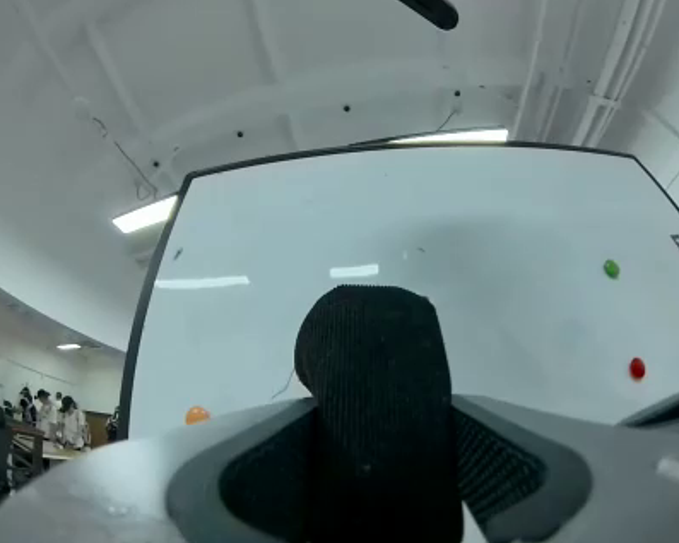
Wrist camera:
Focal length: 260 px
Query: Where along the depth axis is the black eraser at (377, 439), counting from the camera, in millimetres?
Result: 86 millimetres or so.
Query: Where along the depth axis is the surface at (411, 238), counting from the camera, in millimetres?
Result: 344 millimetres or so.
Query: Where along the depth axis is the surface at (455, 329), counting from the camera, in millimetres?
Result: 274 millimetres or so.
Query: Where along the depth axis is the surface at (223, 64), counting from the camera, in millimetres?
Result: 1796 millimetres or so.
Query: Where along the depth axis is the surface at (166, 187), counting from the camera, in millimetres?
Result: 2840 millimetres or so.
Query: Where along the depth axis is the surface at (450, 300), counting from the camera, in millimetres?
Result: 292 millimetres or so.
